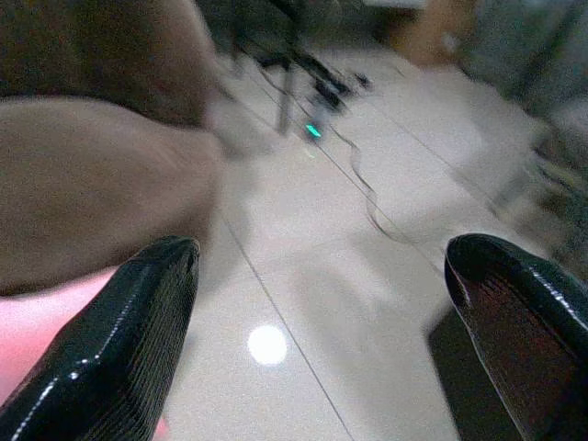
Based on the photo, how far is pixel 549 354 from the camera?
65mm

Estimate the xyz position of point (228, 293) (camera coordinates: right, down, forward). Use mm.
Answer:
(-178, 207, 1042)

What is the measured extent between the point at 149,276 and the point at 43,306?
24.56 inches

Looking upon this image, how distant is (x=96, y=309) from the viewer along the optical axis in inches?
2.52

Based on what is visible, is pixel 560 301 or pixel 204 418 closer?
pixel 560 301

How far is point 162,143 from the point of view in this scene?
2.773 feet

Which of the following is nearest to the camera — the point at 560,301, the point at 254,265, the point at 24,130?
the point at 560,301

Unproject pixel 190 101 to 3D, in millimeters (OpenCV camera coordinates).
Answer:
(-241, -277, 892)

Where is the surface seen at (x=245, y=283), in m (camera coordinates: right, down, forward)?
(-0.134, 0.186, 1.077)

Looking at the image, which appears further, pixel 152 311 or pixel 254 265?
pixel 254 265

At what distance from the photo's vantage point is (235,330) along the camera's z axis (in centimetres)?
96.8

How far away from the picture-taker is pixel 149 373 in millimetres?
68

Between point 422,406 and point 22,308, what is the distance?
840 millimetres

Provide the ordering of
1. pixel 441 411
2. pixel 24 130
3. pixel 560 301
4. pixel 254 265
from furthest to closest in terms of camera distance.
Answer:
1. pixel 254 265
2. pixel 441 411
3. pixel 24 130
4. pixel 560 301

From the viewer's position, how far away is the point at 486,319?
8.4 centimetres

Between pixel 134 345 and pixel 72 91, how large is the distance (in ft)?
3.515

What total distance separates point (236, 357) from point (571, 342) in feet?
3.053

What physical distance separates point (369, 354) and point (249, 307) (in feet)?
1.107

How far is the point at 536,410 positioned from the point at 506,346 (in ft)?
0.038

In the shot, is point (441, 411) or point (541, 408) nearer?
point (541, 408)

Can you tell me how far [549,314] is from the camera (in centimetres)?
6.4

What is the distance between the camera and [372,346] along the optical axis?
0.987 meters

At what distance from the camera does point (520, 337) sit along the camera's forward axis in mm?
72
